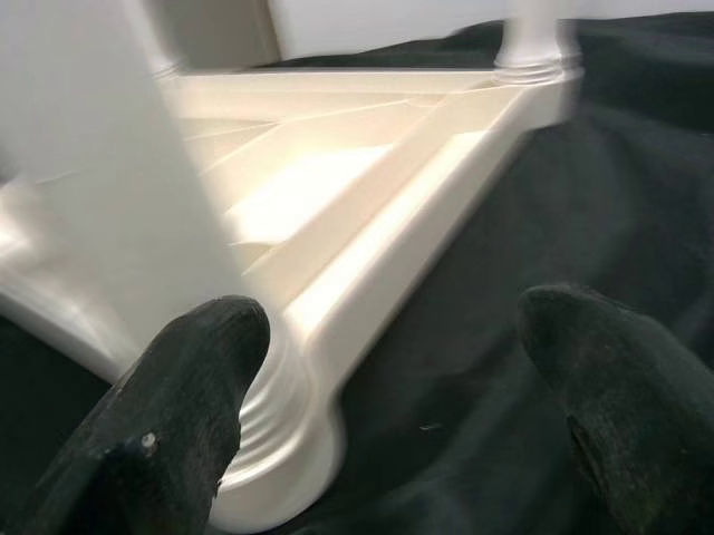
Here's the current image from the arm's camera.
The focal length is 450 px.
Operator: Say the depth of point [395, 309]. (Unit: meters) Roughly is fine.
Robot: Approximately 0.19 m
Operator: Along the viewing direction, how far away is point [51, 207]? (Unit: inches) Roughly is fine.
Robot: Approximately 3 in
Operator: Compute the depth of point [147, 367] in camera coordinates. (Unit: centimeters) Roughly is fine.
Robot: Approximately 7 cm
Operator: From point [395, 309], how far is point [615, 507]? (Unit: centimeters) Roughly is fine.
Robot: Approximately 12 cm
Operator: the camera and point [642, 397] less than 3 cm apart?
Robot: No
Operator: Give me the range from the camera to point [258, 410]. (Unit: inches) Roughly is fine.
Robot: Approximately 4 in
